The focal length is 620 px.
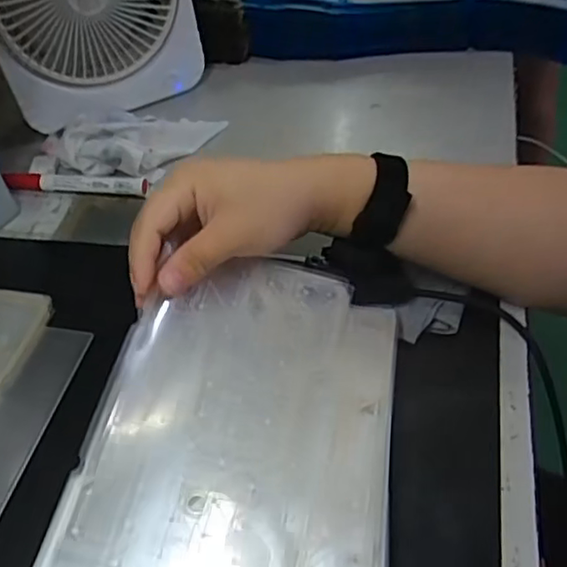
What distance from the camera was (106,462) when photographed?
0.324 metres

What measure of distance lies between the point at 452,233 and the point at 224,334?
0.163 metres

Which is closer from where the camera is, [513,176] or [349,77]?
[513,176]

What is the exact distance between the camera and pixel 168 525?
317mm

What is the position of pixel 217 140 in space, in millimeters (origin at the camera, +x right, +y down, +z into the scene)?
(-66, -143, 626)

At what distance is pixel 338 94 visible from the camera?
2.185ft

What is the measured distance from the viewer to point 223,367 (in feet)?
1.212

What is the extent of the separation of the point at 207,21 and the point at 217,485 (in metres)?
0.537

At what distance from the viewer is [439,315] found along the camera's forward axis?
43.0cm

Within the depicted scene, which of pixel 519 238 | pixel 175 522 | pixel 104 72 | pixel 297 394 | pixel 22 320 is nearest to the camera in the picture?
pixel 175 522

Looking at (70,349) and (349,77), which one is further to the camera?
(349,77)

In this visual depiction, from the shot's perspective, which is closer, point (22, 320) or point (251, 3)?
point (22, 320)

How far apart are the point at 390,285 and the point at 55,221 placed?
0.308 metres

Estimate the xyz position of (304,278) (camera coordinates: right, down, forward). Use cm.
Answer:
(1.4, -0.3, 41.2)

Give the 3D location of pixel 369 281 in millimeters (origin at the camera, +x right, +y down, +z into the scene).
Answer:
(60, -1, 435)

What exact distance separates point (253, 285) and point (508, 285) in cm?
17.5

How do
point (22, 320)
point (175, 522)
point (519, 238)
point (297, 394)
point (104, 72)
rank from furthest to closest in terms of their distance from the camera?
point (104, 72), point (22, 320), point (519, 238), point (297, 394), point (175, 522)

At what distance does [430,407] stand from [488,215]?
0.131m

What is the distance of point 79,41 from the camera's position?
1.967 ft

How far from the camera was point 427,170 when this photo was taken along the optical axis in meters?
0.416

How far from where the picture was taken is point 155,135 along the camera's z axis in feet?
1.963

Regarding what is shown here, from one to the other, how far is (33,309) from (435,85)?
0.456 meters

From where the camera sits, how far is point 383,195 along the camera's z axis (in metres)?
0.391
